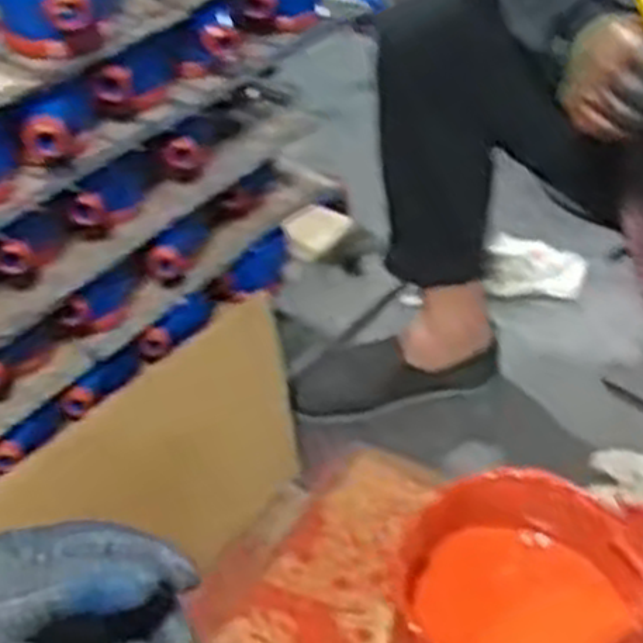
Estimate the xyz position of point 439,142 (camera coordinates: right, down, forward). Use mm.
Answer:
(136, -206, 1257)

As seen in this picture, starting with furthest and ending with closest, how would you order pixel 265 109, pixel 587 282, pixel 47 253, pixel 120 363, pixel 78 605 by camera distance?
pixel 587 282 → pixel 265 109 → pixel 120 363 → pixel 47 253 → pixel 78 605

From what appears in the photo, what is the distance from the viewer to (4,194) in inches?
30.48

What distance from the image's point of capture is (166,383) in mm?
1026

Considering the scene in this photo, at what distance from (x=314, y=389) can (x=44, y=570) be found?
2.844 feet

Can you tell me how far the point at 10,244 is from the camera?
30.87 inches

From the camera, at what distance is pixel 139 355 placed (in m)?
1.003

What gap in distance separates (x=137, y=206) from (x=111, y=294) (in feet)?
0.272

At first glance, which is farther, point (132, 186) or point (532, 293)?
point (532, 293)

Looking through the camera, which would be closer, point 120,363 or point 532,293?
point 120,363

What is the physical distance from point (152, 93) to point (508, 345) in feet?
2.413

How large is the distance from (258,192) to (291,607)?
459 mm

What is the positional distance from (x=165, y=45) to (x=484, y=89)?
1.496 ft

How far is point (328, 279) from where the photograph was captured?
4.960 ft

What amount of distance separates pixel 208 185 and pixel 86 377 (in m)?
0.203

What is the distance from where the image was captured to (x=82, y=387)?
953mm

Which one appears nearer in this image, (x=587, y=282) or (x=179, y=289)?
(x=179, y=289)

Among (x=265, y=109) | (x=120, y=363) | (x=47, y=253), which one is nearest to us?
(x=47, y=253)

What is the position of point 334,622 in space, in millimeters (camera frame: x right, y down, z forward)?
(9, 218, 816)

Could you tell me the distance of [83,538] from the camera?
49.0 centimetres

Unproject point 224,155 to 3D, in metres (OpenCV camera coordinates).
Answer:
(-0.089, -0.152, 0.998)

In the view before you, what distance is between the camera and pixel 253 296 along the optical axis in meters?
1.104

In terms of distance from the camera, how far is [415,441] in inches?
51.10
